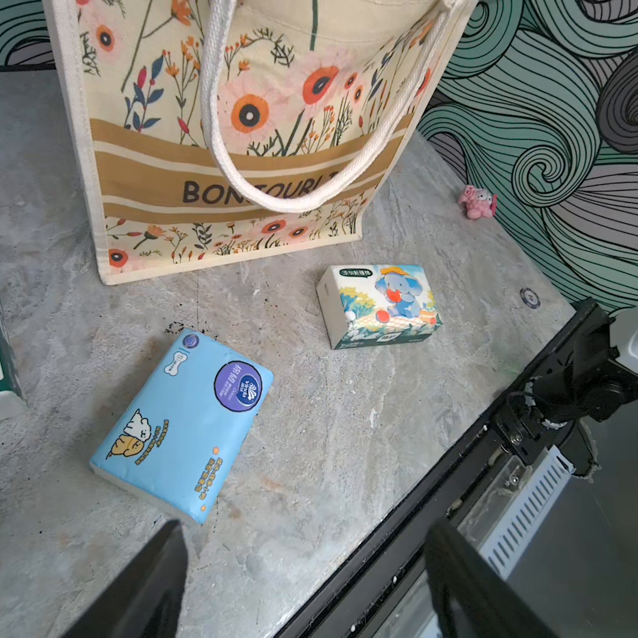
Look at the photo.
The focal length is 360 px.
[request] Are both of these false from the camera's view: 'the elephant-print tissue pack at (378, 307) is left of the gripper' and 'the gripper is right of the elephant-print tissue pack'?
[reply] Yes
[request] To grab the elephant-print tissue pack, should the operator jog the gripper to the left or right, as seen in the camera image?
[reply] Right
